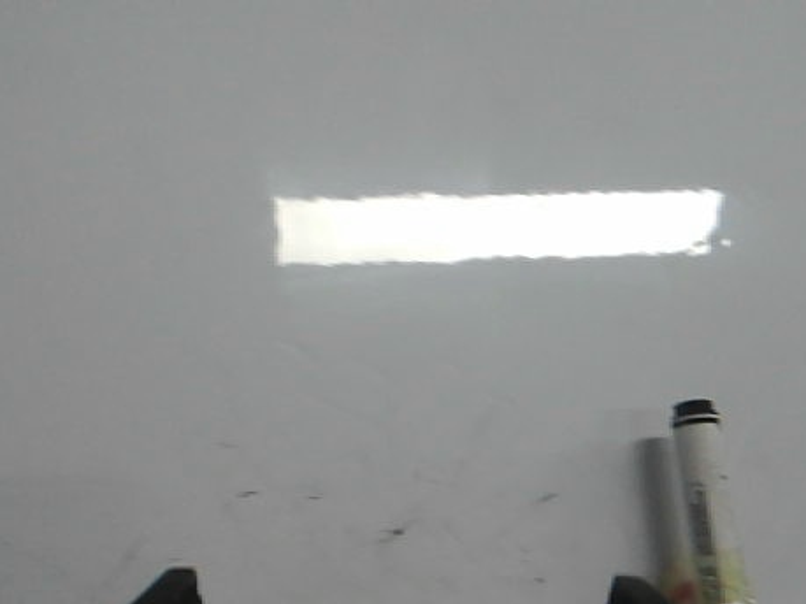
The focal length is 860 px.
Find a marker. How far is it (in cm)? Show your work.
Position in the image: (717, 557)
Endpoints: (691, 540), (736, 533)
Size in pixels = sqrt((736 - 691)^2 + (540 - 533)^2) = 46 px
True size: about 1.5 cm
Distance from the camera = focal length * true size / size in pixels = 860 * 1.5 / 46 = 28.0 cm
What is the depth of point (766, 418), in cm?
31.6
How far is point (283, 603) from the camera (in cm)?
26.6
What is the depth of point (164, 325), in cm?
28.4
